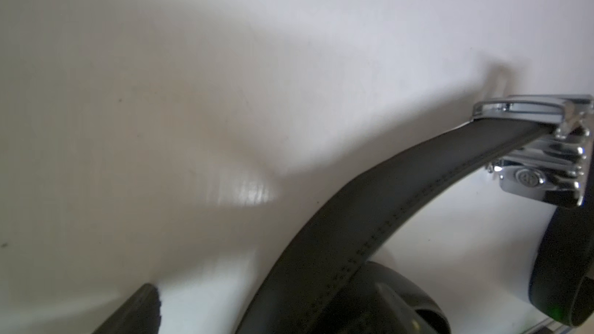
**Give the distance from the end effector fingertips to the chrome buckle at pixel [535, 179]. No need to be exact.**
About 18 cm straight-line.

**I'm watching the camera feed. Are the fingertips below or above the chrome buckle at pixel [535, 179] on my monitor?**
In the image, the fingertips are below the chrome buckle at pixel [535, 179].

